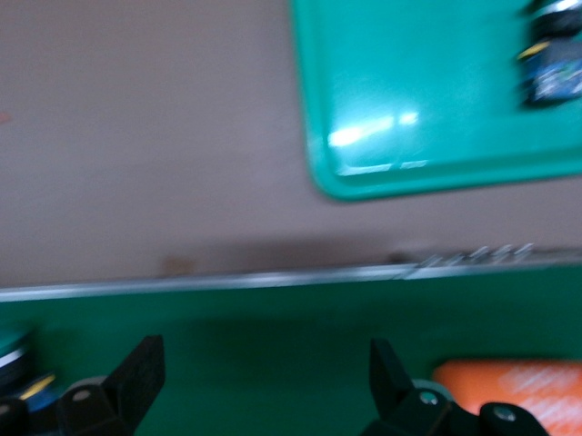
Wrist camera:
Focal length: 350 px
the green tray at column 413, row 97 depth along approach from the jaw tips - 14 cm
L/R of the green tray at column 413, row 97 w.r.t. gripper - right
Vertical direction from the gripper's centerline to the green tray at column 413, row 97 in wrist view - up
